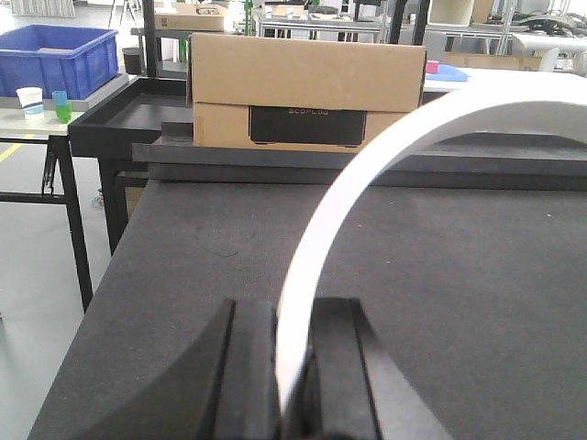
1. Taking depth into account, what's the distance between the cardboard box seen at (303, 87) and pixel (94, 139)? Answer in a sentence. It may not be in the frame, in which case answer "absent".
The cardboard box seen at (303, 87) and pixel (94, 139) are 29.0 inches apart.
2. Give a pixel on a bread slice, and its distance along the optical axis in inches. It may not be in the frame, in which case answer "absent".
absent
